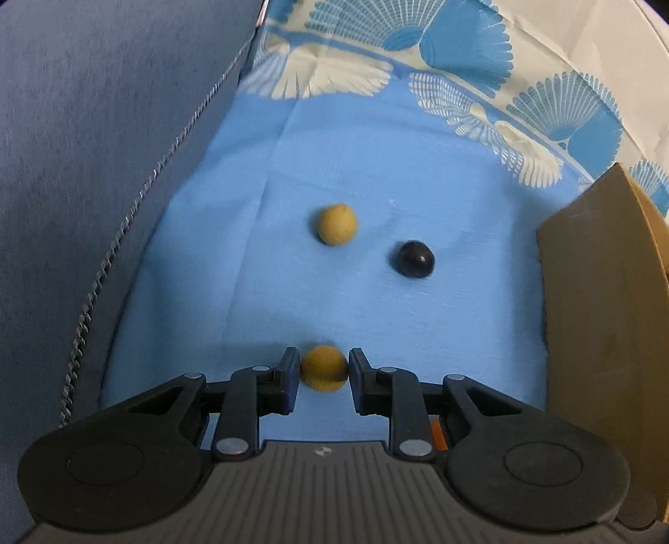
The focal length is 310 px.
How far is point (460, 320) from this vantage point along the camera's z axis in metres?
0.223

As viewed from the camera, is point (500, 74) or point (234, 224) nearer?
point (234, 224)

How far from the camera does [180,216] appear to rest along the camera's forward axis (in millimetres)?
199

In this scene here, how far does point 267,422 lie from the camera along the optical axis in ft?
0.514

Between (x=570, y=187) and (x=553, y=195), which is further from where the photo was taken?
(x=570, y=187)

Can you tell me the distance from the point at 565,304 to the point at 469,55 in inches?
13.07

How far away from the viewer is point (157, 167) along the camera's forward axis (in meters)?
0.167

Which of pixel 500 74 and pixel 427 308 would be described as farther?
pixel 500 74

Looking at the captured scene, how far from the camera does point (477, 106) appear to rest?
0.373 meters

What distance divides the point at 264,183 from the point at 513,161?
1.000 feet

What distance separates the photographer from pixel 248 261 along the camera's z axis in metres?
0.196

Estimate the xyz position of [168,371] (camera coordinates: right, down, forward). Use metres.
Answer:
(-0.095, 0.056, 0.154)

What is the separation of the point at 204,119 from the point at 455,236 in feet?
0.756

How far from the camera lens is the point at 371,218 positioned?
0.237 meters

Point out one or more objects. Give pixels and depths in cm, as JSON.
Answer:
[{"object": "blue patterned cloth", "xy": [376, 176], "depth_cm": 25.5}, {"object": "small yellow-tan round fruit", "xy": [325, 372], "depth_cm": 13.9}]

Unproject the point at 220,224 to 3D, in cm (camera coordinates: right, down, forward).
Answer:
(-7.8, -3.3, 20.3)

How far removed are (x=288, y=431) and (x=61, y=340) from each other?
128 millimetres

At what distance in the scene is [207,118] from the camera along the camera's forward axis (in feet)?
0.715
